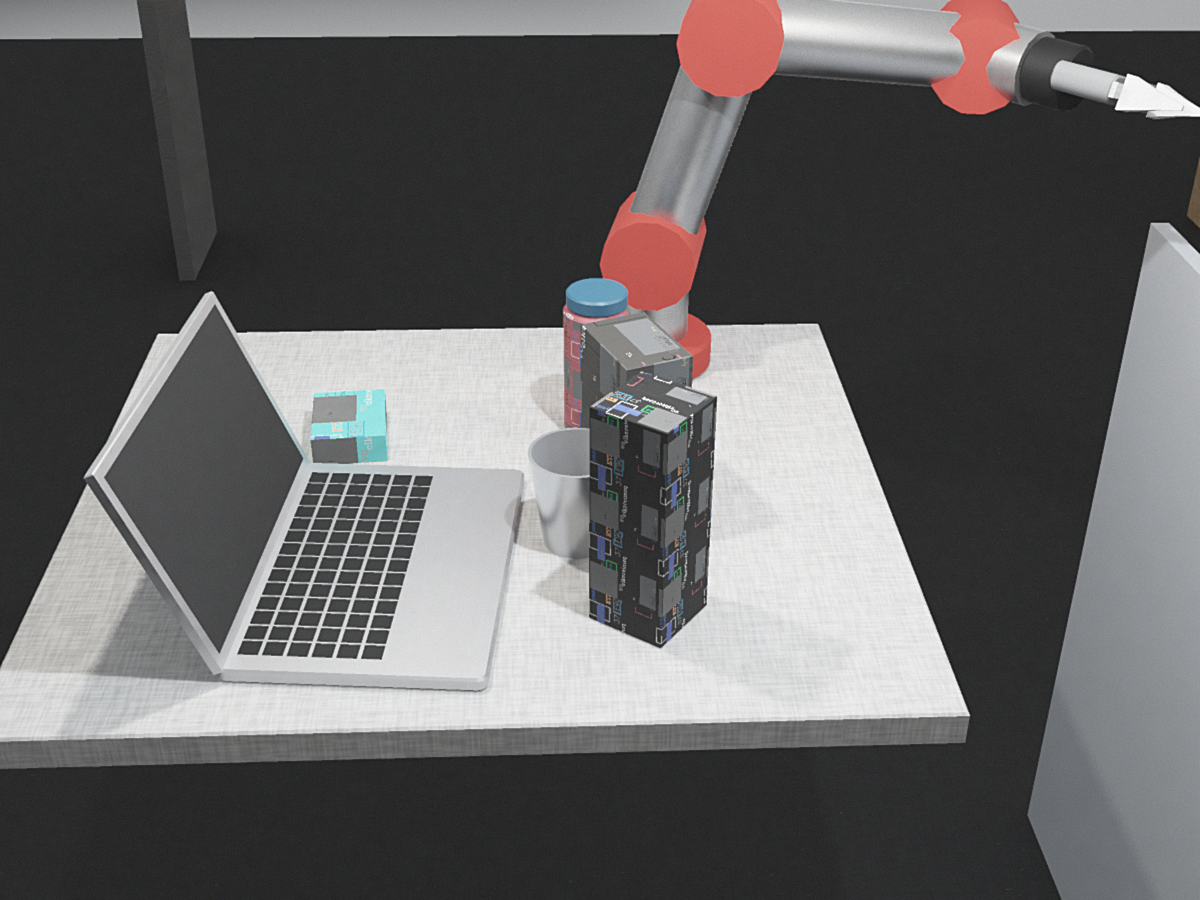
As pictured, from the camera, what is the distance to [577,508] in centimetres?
122.6

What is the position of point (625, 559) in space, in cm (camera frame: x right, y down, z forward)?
(2.0, 8.4, 113.7)

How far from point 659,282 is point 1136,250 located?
268.4 cm

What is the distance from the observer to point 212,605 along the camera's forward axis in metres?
1.128

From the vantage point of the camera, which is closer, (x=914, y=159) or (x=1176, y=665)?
(x=1176, y=665)

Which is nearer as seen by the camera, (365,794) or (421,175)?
(365,794)

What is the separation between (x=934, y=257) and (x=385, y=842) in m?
2.300

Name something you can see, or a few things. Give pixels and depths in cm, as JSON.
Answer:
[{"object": "cup", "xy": [562, 491], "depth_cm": 121.6}]

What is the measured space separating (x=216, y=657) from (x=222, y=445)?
19.4cm

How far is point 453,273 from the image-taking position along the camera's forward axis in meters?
3.646

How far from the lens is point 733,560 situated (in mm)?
1261

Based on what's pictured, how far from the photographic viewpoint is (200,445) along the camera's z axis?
3.886 feet

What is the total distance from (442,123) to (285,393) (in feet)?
10.691

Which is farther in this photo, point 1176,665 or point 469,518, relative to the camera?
point 1176,665

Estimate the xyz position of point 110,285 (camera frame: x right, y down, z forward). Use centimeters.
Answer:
(-118.0, -39.6, 357.6)

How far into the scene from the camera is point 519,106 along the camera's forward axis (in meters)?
4.767

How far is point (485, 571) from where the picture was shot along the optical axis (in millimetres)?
1225

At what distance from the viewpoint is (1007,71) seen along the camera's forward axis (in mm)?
1439
